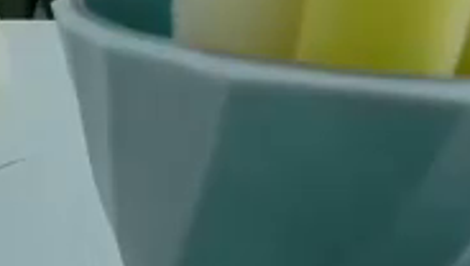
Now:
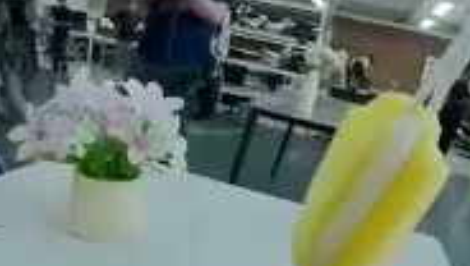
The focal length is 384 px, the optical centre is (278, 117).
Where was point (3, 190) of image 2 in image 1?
out of view
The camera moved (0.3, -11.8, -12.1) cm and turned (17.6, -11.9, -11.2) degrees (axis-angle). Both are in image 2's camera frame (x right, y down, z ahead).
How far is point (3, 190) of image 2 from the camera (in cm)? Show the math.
Match in image 1: out of view, so can't triangulate
Depth by eye ~ 47.1 cm
